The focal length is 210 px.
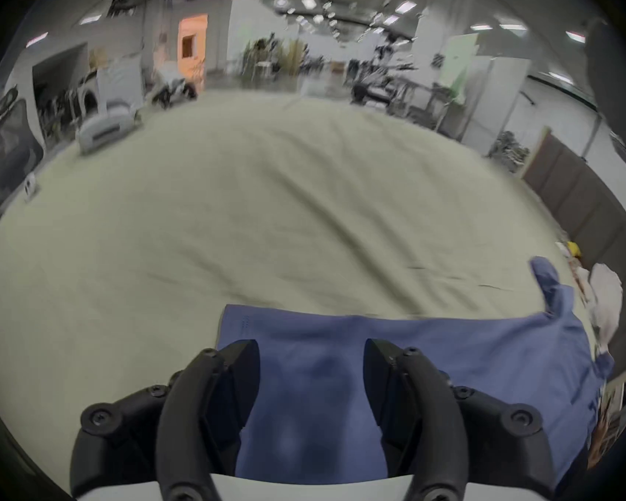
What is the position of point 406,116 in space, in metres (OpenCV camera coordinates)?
(1.602, -2.299, 2.883)

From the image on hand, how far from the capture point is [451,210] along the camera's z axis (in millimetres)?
258

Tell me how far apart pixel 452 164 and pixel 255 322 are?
0.521 meters

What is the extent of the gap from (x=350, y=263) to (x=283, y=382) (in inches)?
4.10

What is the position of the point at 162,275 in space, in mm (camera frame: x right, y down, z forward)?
(-117, 20, 135)

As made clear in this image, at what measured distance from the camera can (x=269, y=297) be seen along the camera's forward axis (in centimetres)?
14.1

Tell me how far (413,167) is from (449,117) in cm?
409.9

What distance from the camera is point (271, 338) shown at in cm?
12.8

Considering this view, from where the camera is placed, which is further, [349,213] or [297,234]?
[349,213]

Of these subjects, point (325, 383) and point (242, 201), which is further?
point (242, 201)

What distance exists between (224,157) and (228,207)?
0.110 m

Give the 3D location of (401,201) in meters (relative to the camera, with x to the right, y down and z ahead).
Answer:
(0.110, -0.061, 0.243)

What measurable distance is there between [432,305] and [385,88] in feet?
13.543

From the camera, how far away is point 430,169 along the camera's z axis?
1.104 feet

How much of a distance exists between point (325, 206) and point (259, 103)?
0.449 meters

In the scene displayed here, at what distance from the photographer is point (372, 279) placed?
0.162 metres

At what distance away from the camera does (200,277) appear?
0.462 ft

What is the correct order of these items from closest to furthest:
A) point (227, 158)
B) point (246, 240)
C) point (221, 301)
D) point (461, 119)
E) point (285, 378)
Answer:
1. point (285, 378)
2. point (221, 301)
3. point (246, 240)
4. point (227, 158)
5. point (461, 119)

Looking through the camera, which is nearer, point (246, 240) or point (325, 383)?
point (325, 383)

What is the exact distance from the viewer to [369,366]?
9.8 cm

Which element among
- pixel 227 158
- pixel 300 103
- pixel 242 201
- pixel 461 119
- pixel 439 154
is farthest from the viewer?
pixel 461 119

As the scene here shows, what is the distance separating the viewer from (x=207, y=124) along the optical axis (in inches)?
13.18

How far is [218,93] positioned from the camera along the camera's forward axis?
551 millimetres
